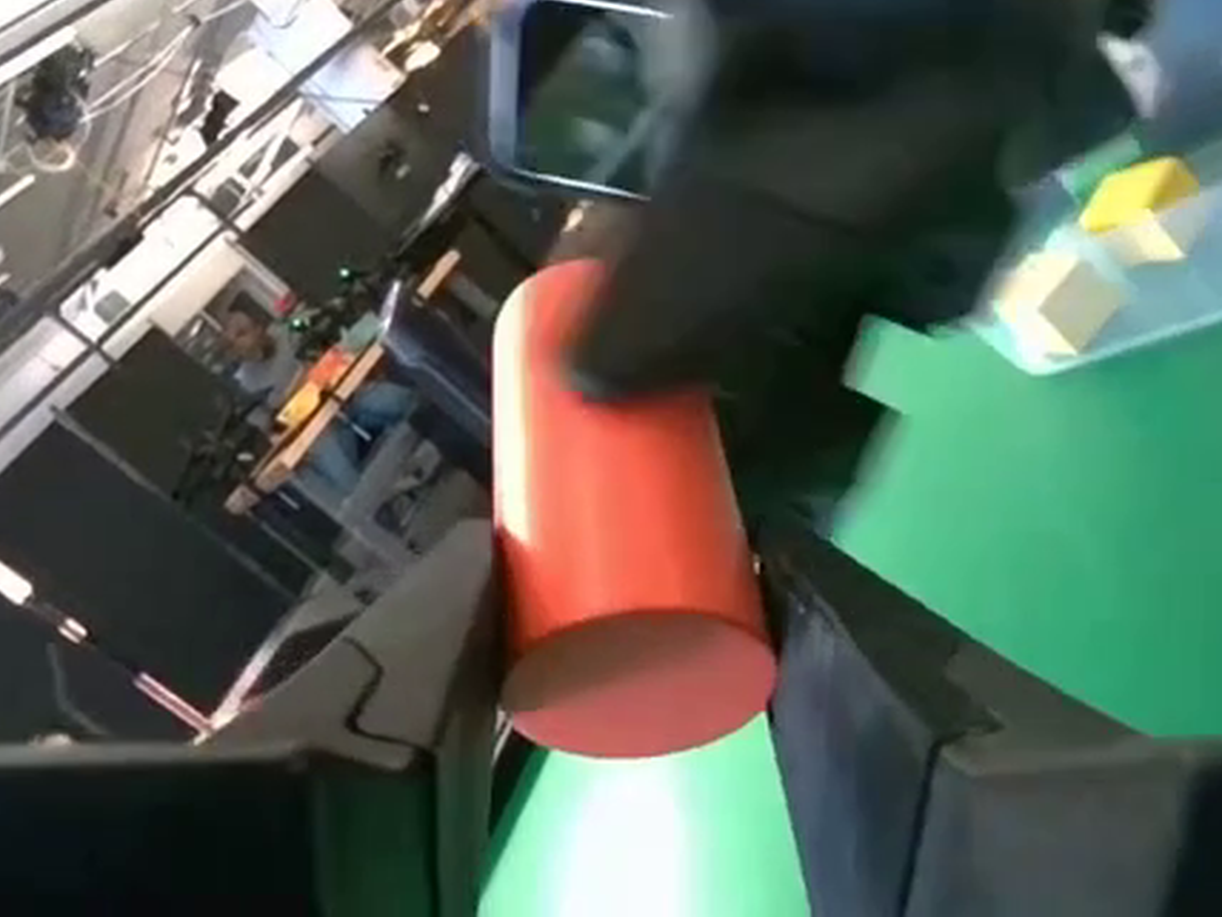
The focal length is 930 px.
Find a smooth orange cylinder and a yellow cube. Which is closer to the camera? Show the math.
Smooth orange cylinder: pixel (640, 675), depth: about 9.3 cm
Yellow cube: pixel (1149, 235), depth: about 32.4 cm
Comparison: 9.3 < 32.4
Closer: smooth orange cylinder
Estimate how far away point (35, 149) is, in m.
3.57
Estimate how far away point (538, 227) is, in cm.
452.5
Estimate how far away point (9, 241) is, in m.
3.74
